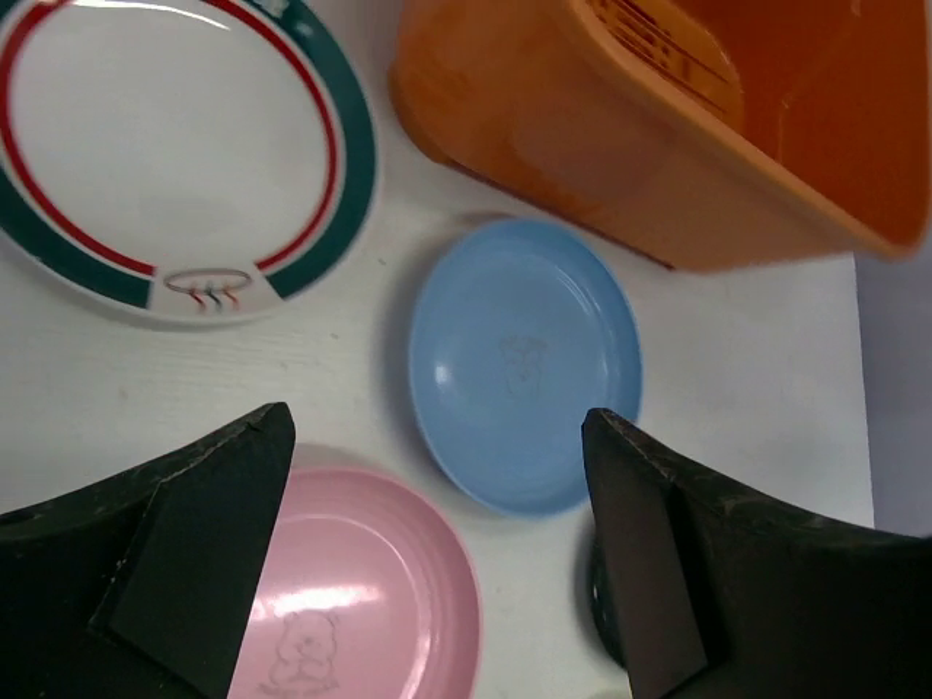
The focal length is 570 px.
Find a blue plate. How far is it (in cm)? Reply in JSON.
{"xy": [526, 334], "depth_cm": 40.5}
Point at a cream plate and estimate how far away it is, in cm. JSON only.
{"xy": [190, 175], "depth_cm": 29.8}
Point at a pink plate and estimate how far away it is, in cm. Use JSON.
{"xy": [367, 612], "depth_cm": 32.5}
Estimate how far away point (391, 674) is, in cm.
32.8
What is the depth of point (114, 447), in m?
0.269
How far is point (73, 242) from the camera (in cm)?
25.7
